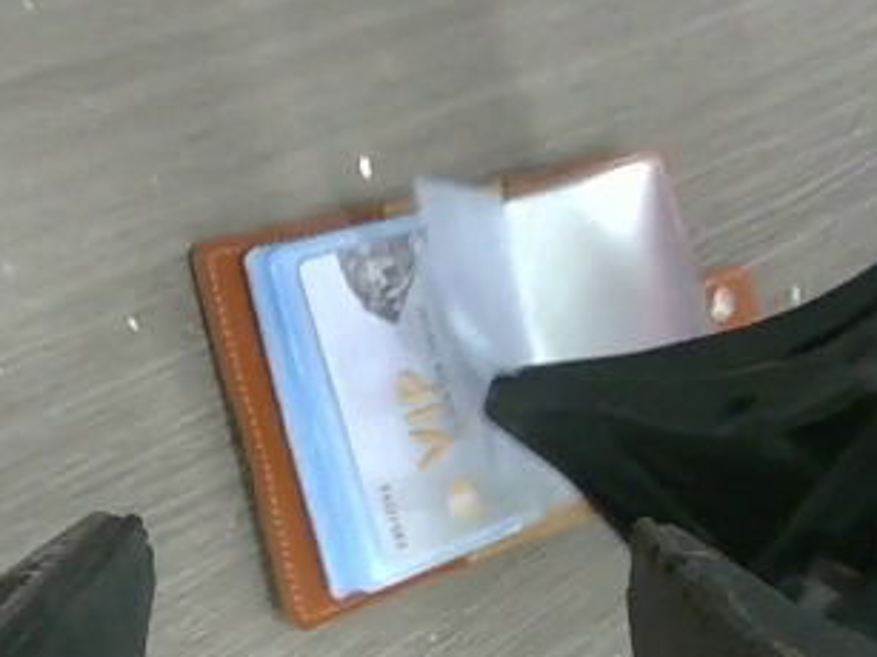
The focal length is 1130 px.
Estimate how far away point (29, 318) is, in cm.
26.1
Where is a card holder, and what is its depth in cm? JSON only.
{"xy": [304, 595], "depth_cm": 29.3}
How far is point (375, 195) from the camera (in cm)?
31.3
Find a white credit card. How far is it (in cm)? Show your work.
Position in the image: (418, 438)
Edge pixels: (369, 244), (458, 554)
Size in the image = sqrt((458 - 369)^2 + (554 - 244)^2) = 323 px
True size: about 8.9 cm
Depth = focal length * true size / size in the image = 1130 * 8.9 / 323 = 31.1 cm
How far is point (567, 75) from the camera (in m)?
0.351
